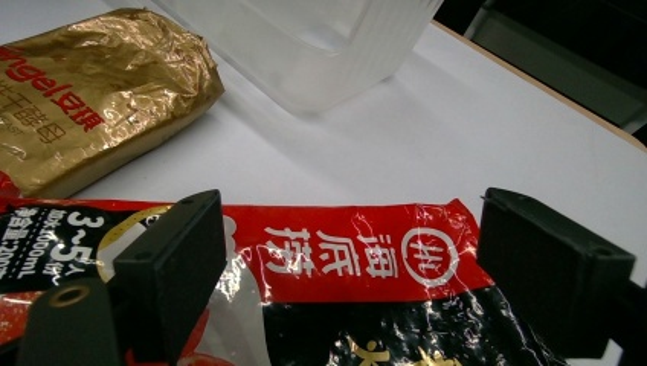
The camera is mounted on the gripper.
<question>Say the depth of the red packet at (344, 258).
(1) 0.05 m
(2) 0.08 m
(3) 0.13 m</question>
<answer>(3)</answer>
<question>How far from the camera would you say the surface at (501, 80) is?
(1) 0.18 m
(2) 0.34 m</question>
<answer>(2)</answer>
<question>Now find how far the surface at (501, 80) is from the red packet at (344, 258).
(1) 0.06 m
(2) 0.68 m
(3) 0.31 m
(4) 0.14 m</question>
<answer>(3)</answer>
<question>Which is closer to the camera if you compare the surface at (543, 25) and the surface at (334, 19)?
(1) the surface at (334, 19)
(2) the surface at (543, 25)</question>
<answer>(1)</answer>
